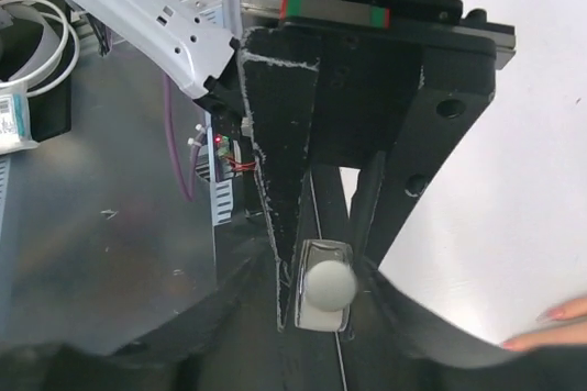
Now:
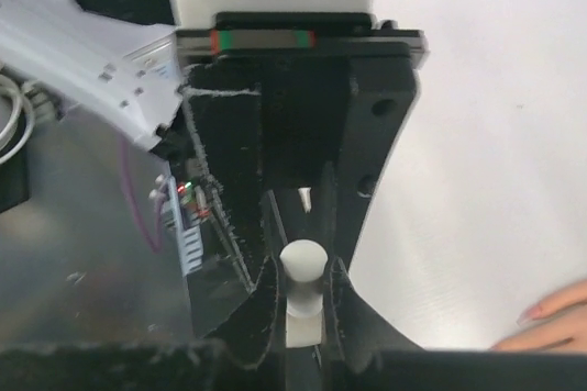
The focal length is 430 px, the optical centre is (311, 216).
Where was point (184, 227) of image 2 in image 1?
[217, 179]
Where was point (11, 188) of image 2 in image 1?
[53, 117]
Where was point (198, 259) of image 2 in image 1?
[227, 213]
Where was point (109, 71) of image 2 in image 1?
[165, 15]
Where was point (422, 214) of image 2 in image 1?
[457, 199]
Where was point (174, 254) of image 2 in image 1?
[205, 204]
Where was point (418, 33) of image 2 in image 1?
[510, 30]
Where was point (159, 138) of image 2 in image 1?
[207, 91]
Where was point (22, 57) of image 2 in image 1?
out of view
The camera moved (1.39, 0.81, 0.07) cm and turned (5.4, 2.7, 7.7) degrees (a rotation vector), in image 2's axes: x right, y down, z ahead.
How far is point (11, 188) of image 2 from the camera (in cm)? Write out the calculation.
Match in image 1: (53, 117)
Lens distortion: small
Corrected for the turn = (53, 117) rotated by (-5.4, -2.7, -7.7) degrees = (20, 194)
Shift in x = 20 - 11 = 9 px, too small to triangulate
Depth ≈ 62.9 cm
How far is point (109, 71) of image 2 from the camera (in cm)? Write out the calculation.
Match in image 1: (165, 15)
Lens distortion: small
Corrected for the turn = (165, 15) rotated by (-5.4, -2.7, -7.7) degrees = (125, 81)
Shift in x = 125 - 109 = 16 px
Pixels from centre = 125 - 311 = -186 px
Depth = (focal length * move right - pixels from centre * move ahead) / shift = (430 * 1.39 - (-186) * 0.07) / 16 = (597.7 - (-13.02)) / 16 = 610.72 / 16 = 38.2 cm
